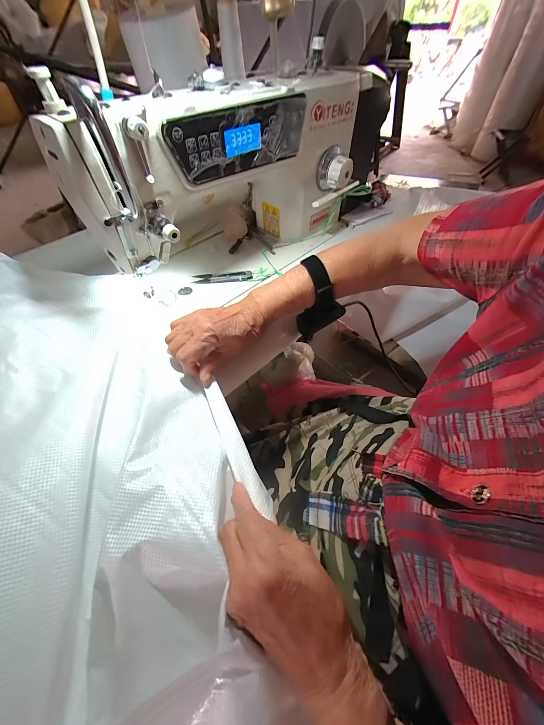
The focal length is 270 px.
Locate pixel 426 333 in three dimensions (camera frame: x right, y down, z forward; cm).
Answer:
(35.4, -6.6, 62.2)

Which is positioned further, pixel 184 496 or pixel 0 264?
pixel 0 264

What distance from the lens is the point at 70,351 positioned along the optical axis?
11.85 inches

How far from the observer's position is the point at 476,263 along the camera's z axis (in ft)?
0.834

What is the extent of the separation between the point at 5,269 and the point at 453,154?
219.8 cm

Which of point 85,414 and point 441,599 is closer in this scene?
point 441,599

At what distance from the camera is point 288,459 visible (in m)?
0.459

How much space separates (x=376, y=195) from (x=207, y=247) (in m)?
0.352

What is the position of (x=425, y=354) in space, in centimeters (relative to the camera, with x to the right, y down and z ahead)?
(33.6, -1.7, 59.3)

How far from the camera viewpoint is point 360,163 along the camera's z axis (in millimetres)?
558

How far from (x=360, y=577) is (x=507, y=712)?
147mm

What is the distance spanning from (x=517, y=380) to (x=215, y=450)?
0.264 metres

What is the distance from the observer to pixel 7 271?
344 mm

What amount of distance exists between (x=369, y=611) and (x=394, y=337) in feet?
1.682

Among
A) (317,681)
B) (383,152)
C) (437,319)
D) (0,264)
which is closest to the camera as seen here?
(317,681)

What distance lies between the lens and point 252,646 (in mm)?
180

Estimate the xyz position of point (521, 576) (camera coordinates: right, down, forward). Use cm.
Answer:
(14.1, 12.1, 15.4)

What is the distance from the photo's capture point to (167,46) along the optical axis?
1.542ft

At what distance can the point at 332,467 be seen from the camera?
39.3 centimetres

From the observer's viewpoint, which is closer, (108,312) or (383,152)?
(108,312)

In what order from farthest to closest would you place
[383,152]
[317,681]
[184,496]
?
[383,152] > [184,496] > [317,681]

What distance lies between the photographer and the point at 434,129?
1.674 meters

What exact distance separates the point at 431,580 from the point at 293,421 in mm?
324
